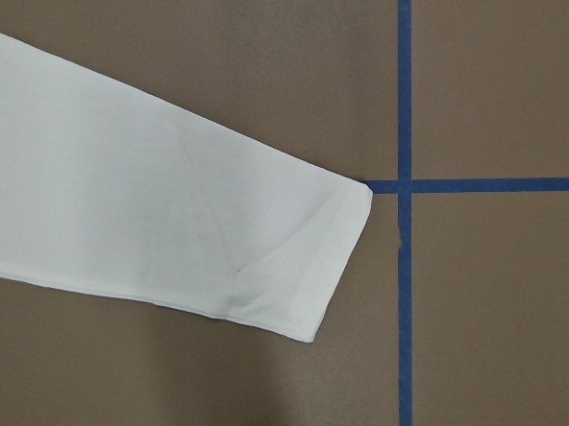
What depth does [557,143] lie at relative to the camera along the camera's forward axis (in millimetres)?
324

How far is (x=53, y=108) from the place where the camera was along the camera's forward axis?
1.081ft

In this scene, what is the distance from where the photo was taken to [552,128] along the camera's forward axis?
324 mm

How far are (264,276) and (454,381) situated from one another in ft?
0.529

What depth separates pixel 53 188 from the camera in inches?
13.07

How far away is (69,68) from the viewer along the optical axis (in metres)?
0.328

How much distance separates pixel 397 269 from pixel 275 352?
0.111m

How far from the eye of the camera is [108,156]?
331 mm

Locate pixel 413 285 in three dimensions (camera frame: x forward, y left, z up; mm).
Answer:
(332, -96, -54)

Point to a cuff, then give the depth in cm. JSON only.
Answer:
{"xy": [337, 256], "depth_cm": 32.9}

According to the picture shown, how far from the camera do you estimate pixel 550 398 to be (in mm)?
333

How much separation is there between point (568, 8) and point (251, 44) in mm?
231

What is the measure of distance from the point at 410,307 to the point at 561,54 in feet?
0.705

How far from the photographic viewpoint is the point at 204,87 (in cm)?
32.7

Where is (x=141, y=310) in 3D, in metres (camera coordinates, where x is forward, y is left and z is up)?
(0.336, 0.108, -0.074)
